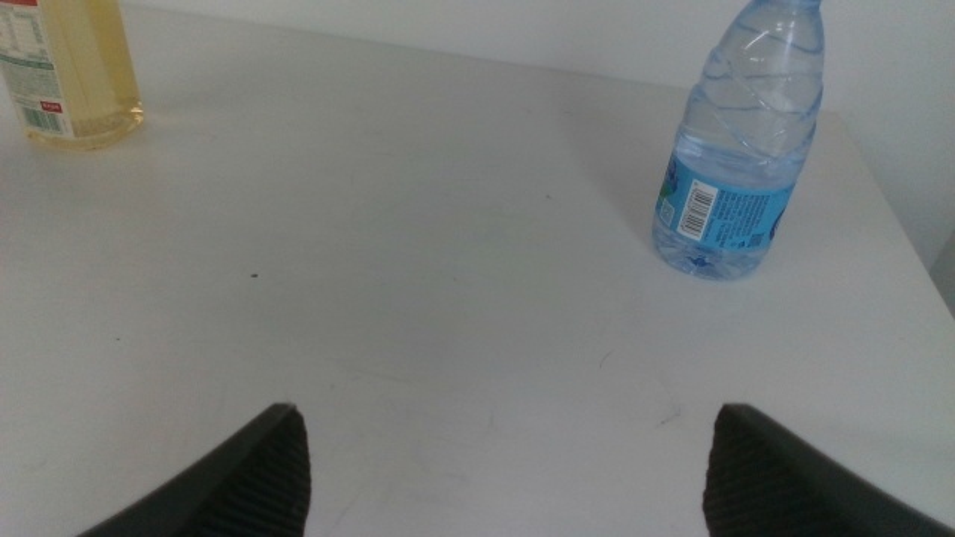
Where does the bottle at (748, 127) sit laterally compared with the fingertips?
122 mm right.
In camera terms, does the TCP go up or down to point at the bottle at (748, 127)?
Up.
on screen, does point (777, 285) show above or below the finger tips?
Above.
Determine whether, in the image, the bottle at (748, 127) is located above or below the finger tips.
Above.
